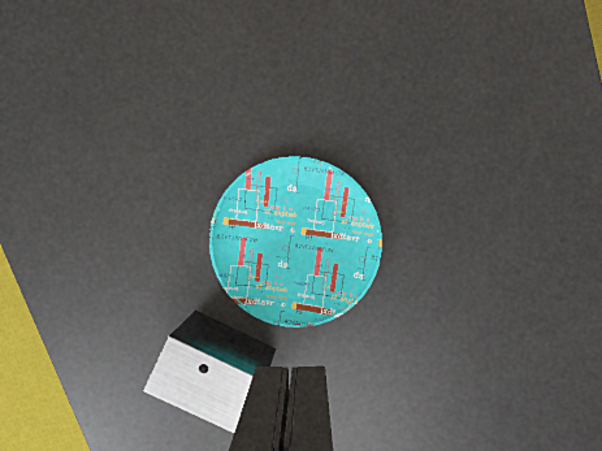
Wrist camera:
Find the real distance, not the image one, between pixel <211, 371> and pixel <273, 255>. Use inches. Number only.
4.4
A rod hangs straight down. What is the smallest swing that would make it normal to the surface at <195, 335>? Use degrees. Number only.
90
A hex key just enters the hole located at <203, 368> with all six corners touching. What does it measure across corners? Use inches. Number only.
0.3
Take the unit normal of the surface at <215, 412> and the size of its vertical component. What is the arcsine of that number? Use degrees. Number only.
90
